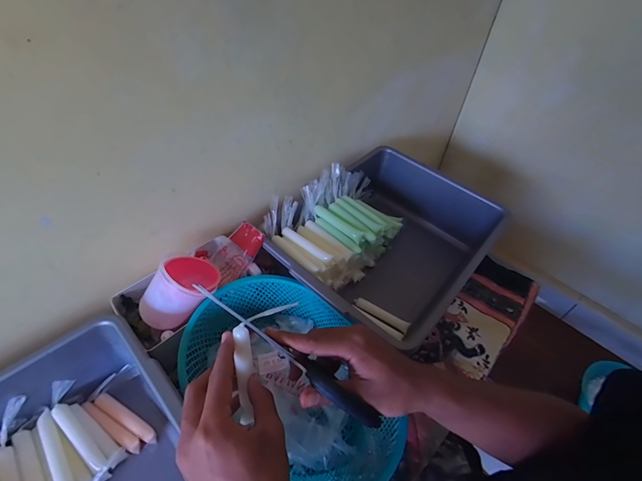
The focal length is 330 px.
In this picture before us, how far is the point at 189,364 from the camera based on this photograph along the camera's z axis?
0.426m

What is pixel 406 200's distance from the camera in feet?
2.440

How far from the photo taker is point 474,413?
13.15 inches

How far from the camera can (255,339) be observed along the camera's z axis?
1.737 ft

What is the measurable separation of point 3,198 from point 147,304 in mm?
197

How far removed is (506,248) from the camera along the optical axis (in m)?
1.118

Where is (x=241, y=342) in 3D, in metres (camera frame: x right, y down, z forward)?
(-0.078, 0.101, 0.321)

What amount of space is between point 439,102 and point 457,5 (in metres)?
0.224

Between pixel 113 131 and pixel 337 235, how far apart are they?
13.70 inches

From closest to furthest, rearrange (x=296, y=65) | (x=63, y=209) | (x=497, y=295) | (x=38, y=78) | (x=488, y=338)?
(x=38, y=78), (x=63, y=209), (x=296, y=65), (x=488, y=338), (x=497, y=295)

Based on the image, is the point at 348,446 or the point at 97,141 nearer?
the point at 97,141

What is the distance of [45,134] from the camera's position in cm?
32.2

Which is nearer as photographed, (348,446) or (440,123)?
(348,446)

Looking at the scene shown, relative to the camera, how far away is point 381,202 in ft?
2.520

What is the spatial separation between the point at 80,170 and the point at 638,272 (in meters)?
1.283

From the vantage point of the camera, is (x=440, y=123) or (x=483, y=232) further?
(x=440, y=123)

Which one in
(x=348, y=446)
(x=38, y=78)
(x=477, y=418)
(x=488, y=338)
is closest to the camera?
(x=38, y=78)

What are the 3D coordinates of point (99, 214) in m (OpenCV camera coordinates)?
(-0.275, -0.032, 0.405)

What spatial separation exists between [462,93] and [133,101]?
0.874 m

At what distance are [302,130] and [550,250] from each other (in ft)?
3.002

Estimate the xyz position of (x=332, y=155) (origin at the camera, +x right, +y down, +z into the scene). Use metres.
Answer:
(0.024, -0.175, 0.672)

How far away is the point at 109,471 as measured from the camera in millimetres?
402

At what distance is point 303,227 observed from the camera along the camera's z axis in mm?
572
